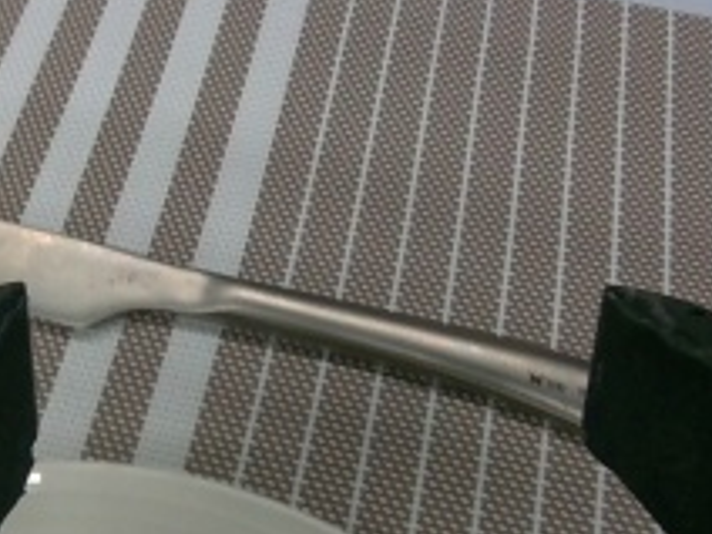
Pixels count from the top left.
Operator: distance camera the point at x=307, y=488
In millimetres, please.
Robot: Roughly 156 millimetres
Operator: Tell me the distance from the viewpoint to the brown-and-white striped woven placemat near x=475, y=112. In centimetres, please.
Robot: Roughly 20.2 centimetres
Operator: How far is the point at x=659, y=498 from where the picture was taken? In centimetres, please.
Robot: Roughly 8.9 centimetres
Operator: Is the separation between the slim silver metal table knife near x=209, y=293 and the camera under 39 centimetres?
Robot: Yes
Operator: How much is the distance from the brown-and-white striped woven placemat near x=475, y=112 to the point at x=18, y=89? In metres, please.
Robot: Roughly 0.123 metres
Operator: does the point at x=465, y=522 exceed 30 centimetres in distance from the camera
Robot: No
